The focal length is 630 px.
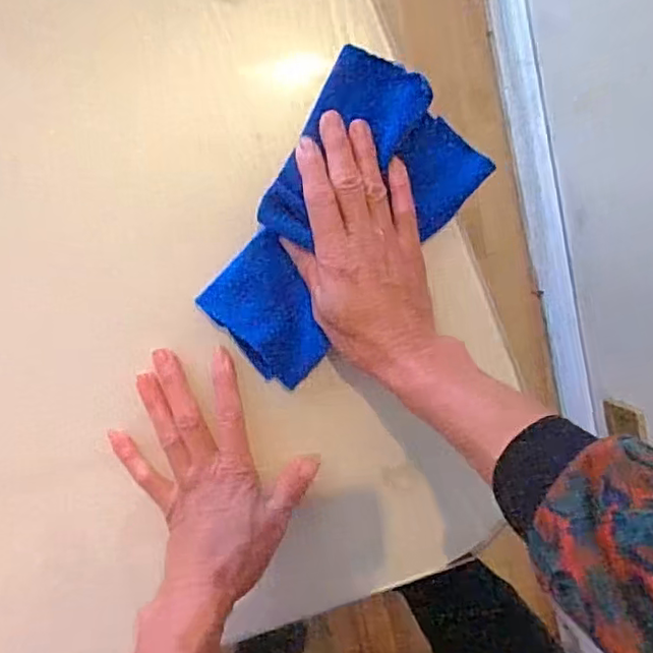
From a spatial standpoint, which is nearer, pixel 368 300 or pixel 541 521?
pixel 541 521

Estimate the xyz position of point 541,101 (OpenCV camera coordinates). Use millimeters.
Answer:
(308, -323, 907)

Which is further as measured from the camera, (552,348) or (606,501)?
(552,348)

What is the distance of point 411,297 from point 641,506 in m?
0.193

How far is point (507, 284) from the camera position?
3.435ft

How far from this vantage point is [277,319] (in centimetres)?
45.0

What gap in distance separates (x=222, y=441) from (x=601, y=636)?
0.864 feet

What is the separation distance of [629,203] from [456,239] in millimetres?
429

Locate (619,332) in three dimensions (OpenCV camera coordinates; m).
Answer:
(0.403, 0.008, 0.869)

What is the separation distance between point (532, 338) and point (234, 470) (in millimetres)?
755

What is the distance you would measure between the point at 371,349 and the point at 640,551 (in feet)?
0.624

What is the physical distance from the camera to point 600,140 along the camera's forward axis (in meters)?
0.810

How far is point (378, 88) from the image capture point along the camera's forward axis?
0.432 metres

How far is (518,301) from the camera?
1.062 metres

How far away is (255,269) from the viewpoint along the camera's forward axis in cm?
44.6

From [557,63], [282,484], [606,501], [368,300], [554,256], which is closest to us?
[606,501]

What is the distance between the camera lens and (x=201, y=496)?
437 millimetres

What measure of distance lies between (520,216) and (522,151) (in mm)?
105

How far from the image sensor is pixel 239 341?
45.2cm

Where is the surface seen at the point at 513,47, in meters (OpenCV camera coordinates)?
(0.275, -0.411, 0.931)

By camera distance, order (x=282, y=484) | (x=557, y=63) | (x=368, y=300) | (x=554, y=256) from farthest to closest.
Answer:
(x=554, y=256) > (x=557, y=63) > (x=282, y=484) > (x=368, y=300)

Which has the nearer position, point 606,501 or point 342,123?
point 606,501

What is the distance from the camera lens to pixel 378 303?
409 millimetres
